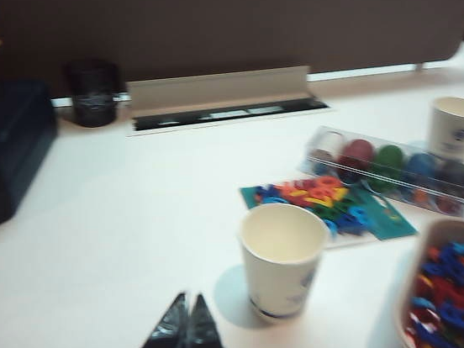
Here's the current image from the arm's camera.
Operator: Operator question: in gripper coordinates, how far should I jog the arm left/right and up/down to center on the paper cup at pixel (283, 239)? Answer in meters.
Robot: 0.061 m right; 0.162 m down.
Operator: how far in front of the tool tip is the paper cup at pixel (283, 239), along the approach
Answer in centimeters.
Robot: 21.1 cm.
